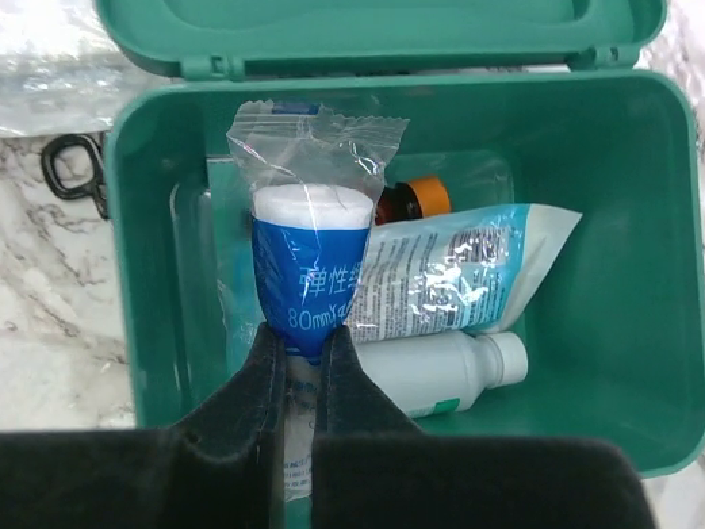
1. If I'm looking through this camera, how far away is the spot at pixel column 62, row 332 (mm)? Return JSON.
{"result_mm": 271}
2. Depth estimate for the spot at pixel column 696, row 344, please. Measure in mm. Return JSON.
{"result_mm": 215}
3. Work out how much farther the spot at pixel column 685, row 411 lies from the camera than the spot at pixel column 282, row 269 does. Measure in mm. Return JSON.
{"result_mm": 96}
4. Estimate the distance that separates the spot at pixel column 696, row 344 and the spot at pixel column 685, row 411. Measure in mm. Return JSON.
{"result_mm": 29}
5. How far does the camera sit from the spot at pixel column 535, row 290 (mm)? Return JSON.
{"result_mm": 293}
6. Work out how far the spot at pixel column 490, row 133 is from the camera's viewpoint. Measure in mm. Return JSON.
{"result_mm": 280}
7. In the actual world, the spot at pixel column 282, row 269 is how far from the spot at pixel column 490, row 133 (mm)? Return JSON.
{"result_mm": 192}
